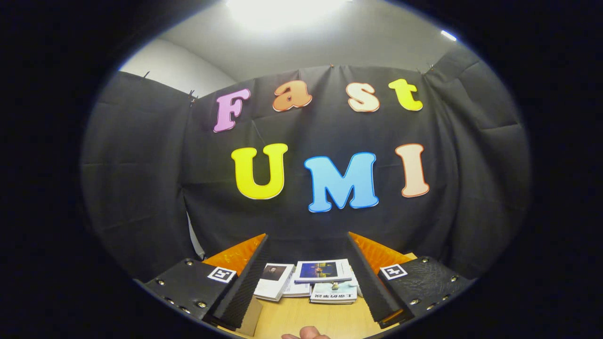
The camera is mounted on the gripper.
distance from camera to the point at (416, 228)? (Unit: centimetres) The depth is 65.0 centimetres.
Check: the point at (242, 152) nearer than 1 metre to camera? Yes.
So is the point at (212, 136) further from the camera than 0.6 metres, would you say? Yes.
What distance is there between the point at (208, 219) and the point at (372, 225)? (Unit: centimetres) roughly 103.8 centimetres
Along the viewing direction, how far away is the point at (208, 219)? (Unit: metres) Roughly 0.880 metres.
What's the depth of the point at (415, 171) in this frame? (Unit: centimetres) Close to 65.7 centimetres.
